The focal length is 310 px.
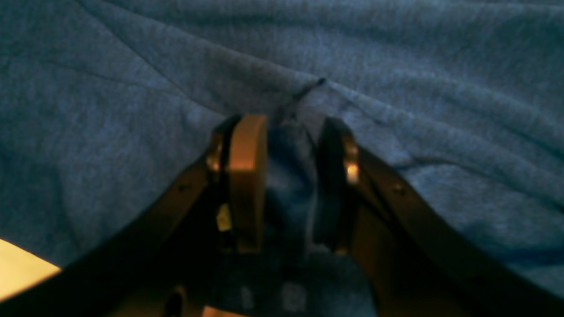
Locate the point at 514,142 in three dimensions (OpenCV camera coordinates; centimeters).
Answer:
(10.5, -0.7, 13.7)

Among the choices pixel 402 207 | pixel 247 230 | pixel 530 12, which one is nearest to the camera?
pixel 402 207

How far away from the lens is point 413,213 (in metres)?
0.071

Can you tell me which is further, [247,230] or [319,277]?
[319,277]

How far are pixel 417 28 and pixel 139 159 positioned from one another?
13.7cm

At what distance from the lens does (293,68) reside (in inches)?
5.46

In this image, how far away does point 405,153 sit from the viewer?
0.449 ft

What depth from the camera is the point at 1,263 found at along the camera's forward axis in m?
0.153

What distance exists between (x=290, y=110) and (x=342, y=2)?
5.2 centimetres

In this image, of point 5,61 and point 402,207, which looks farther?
point 5,61

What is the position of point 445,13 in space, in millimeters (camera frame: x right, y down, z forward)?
(70, -62, 133)

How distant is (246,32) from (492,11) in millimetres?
106

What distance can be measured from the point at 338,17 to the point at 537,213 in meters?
0.123

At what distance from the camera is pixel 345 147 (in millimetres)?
91

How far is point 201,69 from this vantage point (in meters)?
0.140

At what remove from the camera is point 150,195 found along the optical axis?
5.63 inches

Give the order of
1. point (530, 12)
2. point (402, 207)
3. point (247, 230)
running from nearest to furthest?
point (402, 207) < point (247, 230) < point (530, 12)

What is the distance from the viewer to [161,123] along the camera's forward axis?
14.2 cm

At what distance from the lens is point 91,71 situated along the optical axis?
14.3cm

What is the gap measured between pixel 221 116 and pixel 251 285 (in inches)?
3.12

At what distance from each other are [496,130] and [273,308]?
131mm

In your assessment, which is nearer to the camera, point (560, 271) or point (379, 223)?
point (379, 223)

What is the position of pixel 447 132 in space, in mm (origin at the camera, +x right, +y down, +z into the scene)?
(74, -11, 136)
